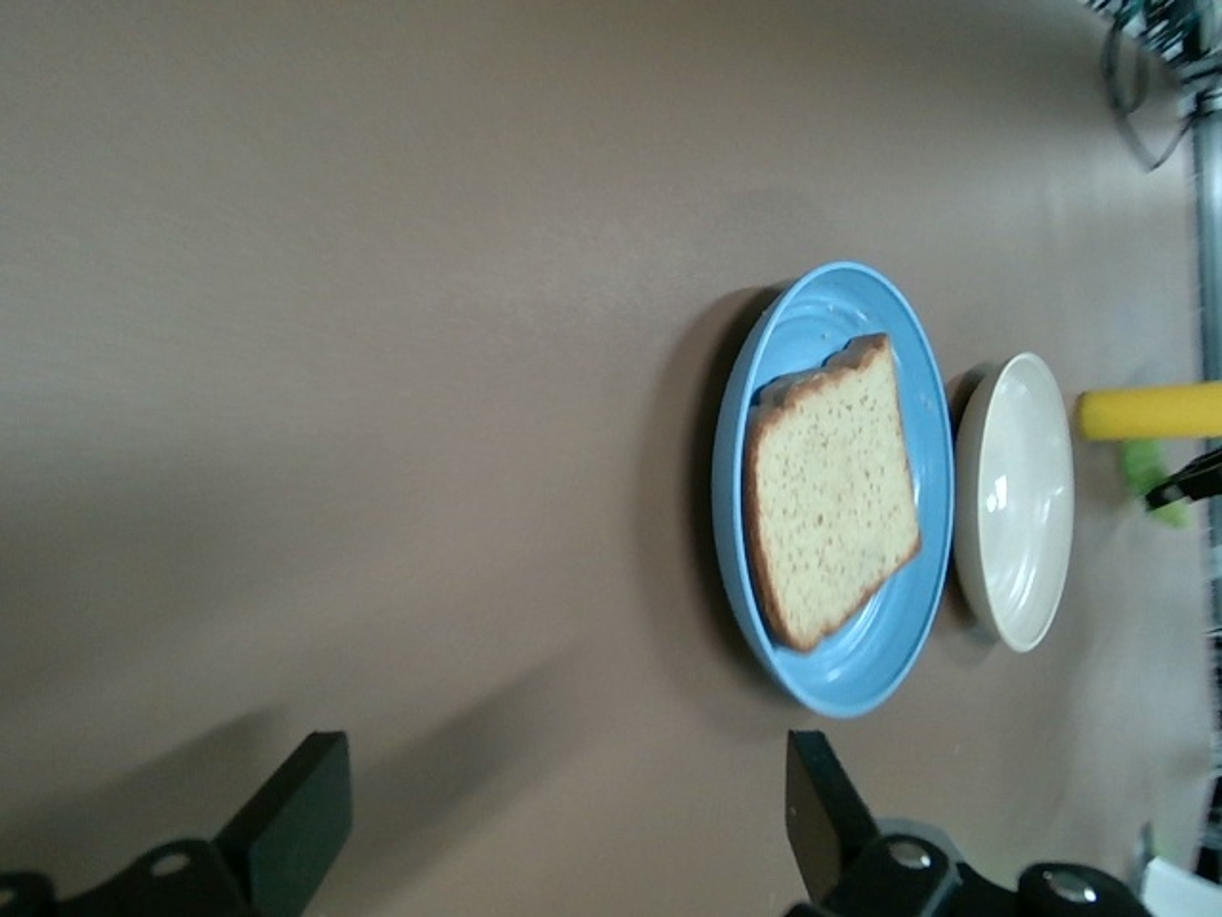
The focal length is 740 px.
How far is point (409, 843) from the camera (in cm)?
20.2
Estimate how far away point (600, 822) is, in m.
0.252
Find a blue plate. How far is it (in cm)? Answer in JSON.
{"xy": [846, 300], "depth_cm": 35.4}
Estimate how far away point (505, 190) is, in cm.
22.7
